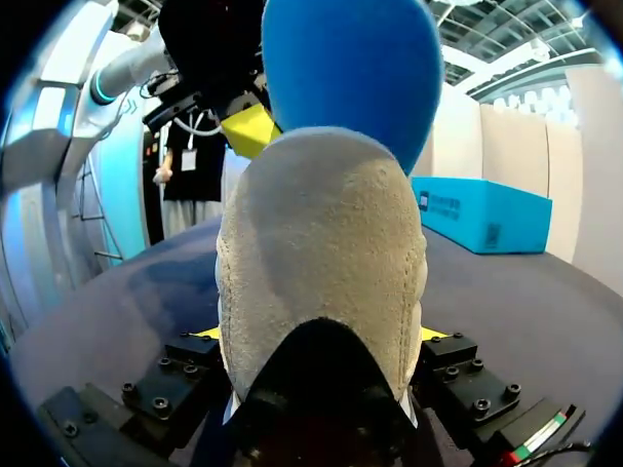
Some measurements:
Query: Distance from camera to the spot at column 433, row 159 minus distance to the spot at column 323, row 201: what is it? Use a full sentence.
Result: With the spot at column 323, row 201 set to zero depth, the spot at column 433, row 159 sits at 53.5 in.
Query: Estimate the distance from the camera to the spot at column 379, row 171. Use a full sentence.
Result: The spot at column 379, row 171 appears at a camera distance of 2.5 in.
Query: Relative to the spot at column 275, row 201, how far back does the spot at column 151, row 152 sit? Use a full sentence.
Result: The extra depth of the spot at column 151, row 152 over the spot at column 275, row 201 is 77.2 in.
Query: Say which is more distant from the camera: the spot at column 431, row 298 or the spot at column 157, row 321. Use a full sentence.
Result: Of the two, the spot at column 431, row 298 and the spot at column 157, row 321, the farther is the spot at column 431, row 298.
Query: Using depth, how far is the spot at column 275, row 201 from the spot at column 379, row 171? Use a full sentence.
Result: Between the spot at column 275, row 201 and the spot at column 379, row 171, the distance is 1.3 in.
